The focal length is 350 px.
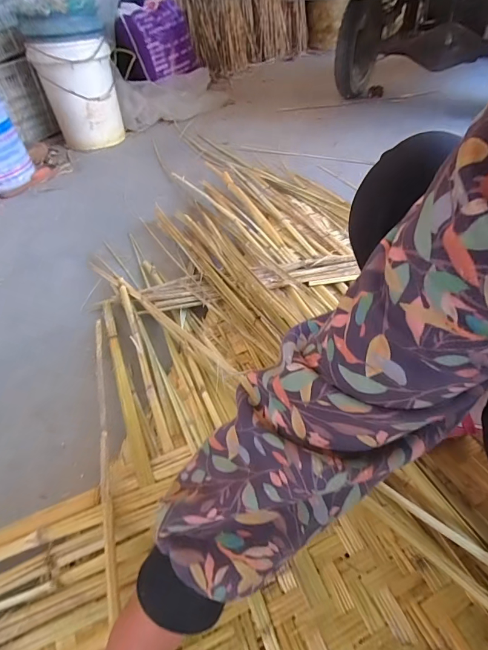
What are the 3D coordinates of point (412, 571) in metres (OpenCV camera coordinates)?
(0.190, 0.278, 0.390)

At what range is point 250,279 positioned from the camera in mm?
696

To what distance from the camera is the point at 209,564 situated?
23.2 centimetres

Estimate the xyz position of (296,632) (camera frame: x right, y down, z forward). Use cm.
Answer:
(5.4, 31.8, 35.6)

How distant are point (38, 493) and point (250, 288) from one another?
482 mm

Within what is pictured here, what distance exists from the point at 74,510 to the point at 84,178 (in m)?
1.21

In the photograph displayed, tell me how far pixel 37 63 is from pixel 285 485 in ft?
5.81

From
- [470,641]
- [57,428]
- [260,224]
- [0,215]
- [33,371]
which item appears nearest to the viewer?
[470,641]

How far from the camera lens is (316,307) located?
0.68 meters

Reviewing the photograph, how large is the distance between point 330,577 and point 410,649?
0.299 feet

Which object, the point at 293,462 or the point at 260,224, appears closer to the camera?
the point at 293,462

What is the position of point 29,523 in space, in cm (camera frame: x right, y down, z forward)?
(-26.1, 24.3, 42.1)

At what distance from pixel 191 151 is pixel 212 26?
4.835 feet

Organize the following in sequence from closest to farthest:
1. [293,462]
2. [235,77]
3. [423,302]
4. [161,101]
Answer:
[423,302]
[293,462]
[161,101]
[235,77]

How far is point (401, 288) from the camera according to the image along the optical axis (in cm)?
15.7

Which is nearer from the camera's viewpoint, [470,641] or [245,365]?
[470,641]

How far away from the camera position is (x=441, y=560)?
0.35 m

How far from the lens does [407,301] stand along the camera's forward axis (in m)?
0.16

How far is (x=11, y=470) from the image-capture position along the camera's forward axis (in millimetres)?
524

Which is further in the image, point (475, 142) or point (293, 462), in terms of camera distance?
point (293, 462)

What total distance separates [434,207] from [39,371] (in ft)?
2.31

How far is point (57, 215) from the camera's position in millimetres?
1107

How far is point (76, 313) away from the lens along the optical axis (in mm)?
758
